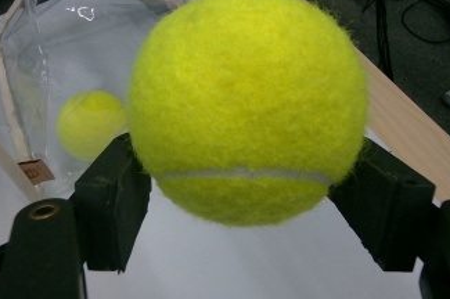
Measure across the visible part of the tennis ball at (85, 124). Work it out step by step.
True size ≈ 6.1 cm
Endpoints: (64, 147), (113, 97)
Size in pixels = sqrt((113 - 64)^2 + (147 - 97)^2) = 70 px
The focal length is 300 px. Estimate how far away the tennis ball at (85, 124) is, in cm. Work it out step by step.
Distance = focal length * true size / size in pixels = 300 * 6.1 / 70 = 26.1 cm
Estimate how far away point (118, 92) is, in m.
0.347
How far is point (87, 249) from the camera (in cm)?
7.2
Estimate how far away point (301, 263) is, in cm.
26.6
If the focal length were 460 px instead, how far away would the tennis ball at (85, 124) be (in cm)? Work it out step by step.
Distance = focal length * true size / size in pixels = 460 * 6.1 / 70 = 40.1 cm
